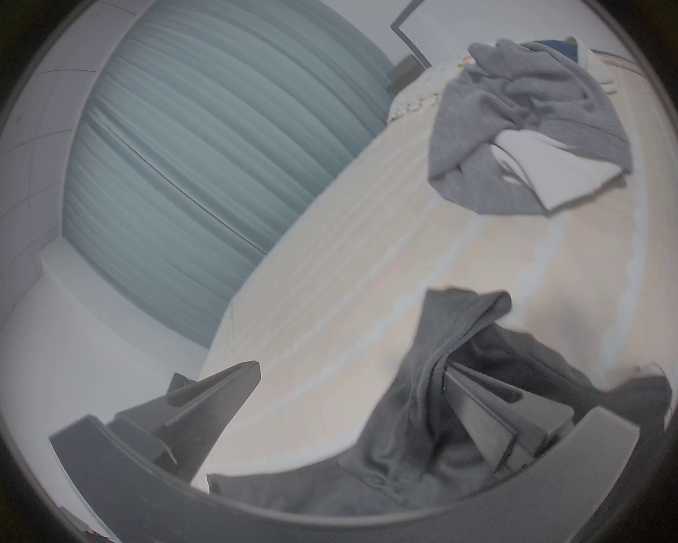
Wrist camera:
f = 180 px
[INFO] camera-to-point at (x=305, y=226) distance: 0.726 metres
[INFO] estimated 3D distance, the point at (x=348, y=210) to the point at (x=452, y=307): 0.389 metres
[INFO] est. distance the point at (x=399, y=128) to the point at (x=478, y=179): 0.684 metres
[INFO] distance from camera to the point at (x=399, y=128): 0.606 metres
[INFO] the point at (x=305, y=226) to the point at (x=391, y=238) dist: 0.536 metres
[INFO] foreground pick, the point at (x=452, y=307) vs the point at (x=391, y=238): The point at (x=452, y=307)
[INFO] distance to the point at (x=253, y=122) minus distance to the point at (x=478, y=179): 0.774 metres
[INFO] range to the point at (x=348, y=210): 0.457 metres
